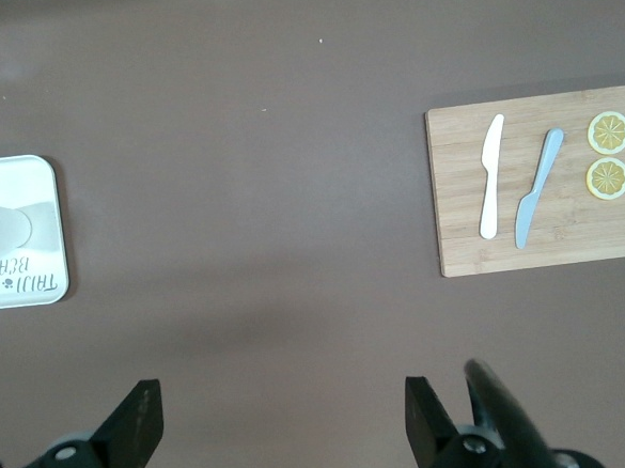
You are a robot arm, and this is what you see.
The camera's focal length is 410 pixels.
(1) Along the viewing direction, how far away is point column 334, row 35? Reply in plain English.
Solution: Point column 334, row 35 lies at roughly 584 millimeters from the camera.
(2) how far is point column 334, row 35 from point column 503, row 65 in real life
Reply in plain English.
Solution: In the real scene, point column 503, row 65 and point column 334, row 35 are separated by 243 millimeters, point to point.
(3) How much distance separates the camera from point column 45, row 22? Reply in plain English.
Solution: Along the camera's viewing axis, point column 45, row 22 is 592 millimeters out.
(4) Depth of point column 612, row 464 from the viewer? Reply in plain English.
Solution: From the viewpoint of this photo, point column 612, row 464 is 608 millimeters away.
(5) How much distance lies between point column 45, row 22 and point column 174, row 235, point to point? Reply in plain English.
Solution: As the crow flies, point column 45, row 22 to point column 174, row 235 is 360 millimeters.
